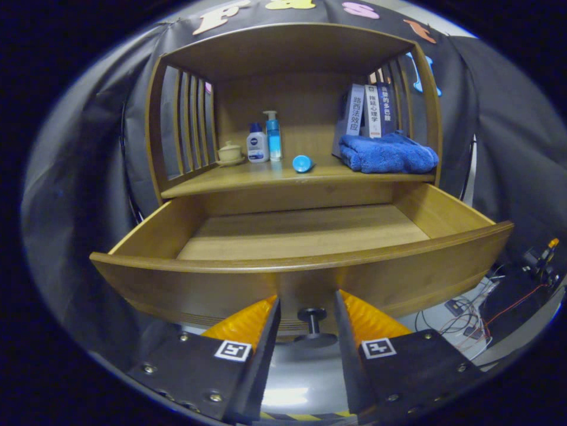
- Give the pixel coordinates of a dark knob.
- (x=313, y=325)
- What's the distance from my viewpoint to the small cream lidded cup?
- About 0.535 m.
- Give me the direct distance from the spot at (x=250, y=281) to the spot at (x=385, y=221).
- About 0.332 m.
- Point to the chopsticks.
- Not in frame.
- At what distance from the camera does the folded blue towel appear?
- About 0.275 m.
- Depth to the spot at (x=239, y=128), please.
- About 0.592 m.
